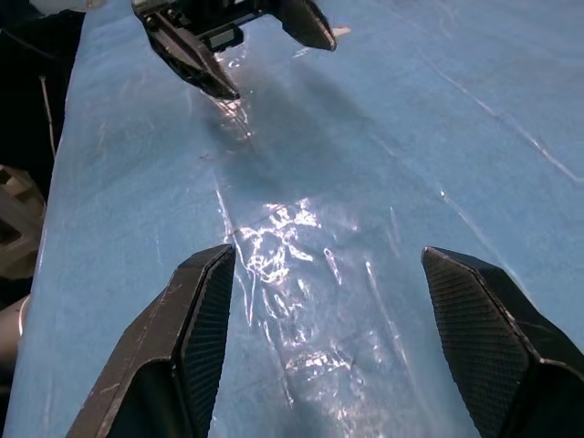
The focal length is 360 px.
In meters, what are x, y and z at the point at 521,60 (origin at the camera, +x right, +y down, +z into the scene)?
(0.161, -0.109, 0.243)

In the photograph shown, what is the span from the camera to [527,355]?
61 mm

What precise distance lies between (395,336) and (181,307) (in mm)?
109

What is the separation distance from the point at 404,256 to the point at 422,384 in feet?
0.189

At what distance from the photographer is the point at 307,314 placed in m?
0.167

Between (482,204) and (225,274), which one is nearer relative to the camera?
(225,274)

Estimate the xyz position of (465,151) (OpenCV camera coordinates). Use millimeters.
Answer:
(103, -39, 204)

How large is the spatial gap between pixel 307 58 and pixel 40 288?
0.891ft

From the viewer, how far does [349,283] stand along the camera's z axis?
0.561 ft

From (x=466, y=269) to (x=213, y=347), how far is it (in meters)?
0.059

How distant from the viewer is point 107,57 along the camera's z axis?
18.16 inches

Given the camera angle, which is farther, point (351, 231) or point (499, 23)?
point (499, 23)

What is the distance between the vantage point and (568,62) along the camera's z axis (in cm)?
23.0

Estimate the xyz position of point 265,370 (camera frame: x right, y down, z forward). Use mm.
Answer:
(-8, 65, 156)

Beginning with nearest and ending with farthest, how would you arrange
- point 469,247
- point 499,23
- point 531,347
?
point 531,347 → point 469,247 → point 499,23

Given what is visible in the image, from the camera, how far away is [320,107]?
0.266 metres

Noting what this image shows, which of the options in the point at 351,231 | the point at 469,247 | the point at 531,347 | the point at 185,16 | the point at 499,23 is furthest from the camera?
the point at 499,23

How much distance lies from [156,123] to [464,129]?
0.799ft

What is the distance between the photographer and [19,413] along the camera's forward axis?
0.177m

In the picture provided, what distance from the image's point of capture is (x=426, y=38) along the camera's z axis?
291 millimetres

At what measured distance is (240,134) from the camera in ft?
0.885

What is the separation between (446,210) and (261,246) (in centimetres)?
9.8

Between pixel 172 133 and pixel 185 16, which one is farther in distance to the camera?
pixel 172 133
